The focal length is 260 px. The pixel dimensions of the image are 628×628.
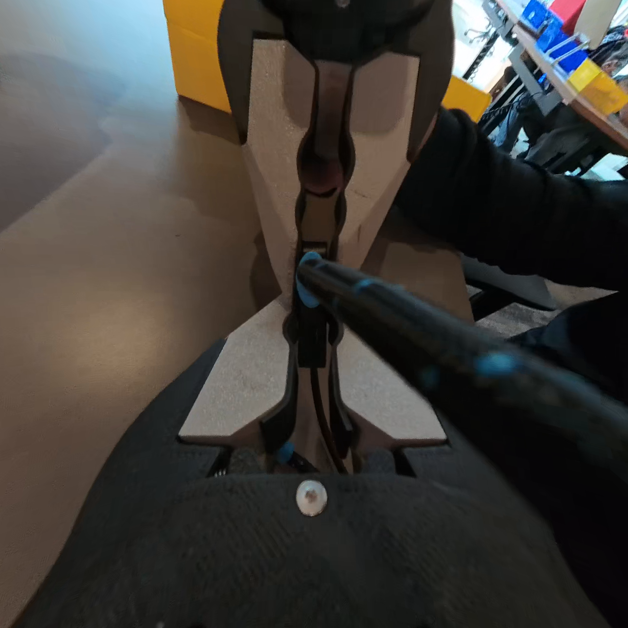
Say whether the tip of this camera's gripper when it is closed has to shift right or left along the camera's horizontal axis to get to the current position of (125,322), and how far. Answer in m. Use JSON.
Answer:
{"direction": "left", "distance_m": 0.103}

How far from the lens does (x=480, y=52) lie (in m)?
2.686

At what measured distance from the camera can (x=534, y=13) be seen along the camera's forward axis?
2.124m

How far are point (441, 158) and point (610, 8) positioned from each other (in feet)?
7.935

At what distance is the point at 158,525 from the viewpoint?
4.6cm

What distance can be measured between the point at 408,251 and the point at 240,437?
25.0cm

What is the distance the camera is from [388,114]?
0.101m

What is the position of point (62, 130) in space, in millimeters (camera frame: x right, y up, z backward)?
(-172, 126, -181)

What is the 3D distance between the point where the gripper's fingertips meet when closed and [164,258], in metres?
0.099

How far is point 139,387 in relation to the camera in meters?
0.134

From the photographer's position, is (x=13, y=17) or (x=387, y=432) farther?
(x=13, y=17)

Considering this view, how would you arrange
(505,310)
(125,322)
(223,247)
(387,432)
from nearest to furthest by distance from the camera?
(387,432), (125,322), (223,247), (505,310)

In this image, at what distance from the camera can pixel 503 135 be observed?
2.251 meters

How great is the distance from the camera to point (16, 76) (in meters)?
0.186

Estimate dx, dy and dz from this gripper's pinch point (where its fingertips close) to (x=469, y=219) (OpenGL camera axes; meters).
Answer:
(0.164, 0.085, -0.125)

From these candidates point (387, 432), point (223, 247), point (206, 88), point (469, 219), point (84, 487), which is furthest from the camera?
point (469, 219)

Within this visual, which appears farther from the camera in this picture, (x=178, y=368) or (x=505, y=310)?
(x=505, y=310)

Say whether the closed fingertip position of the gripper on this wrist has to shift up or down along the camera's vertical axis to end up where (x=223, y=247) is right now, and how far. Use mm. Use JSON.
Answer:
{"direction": "up", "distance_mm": 33}

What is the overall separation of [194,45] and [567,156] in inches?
97.53

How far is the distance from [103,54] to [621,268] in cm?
54.4

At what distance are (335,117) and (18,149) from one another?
0.197 meters

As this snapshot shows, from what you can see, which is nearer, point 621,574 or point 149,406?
point 149,406

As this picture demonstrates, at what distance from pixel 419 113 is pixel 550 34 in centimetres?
300.9

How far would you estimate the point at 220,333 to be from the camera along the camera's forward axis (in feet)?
0.530

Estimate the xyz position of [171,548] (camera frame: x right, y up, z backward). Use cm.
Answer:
(-2.4, -3.9, -4.4)

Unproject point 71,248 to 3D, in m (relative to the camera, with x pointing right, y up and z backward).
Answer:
(-0.139, 0.037, -0.151)

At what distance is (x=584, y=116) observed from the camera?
4.585 ft
